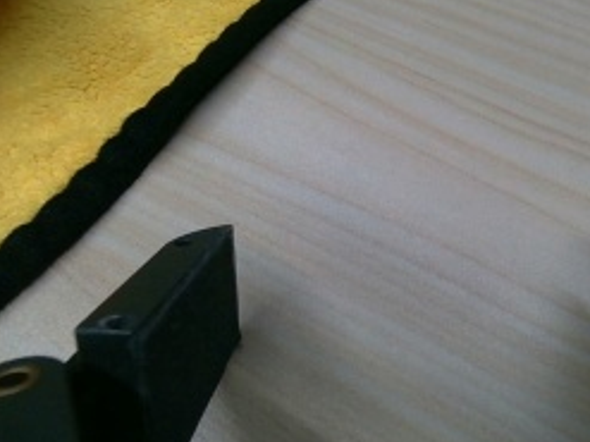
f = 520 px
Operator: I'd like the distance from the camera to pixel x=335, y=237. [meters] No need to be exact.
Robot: 0.12 m
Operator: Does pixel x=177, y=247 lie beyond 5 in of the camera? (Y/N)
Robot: N
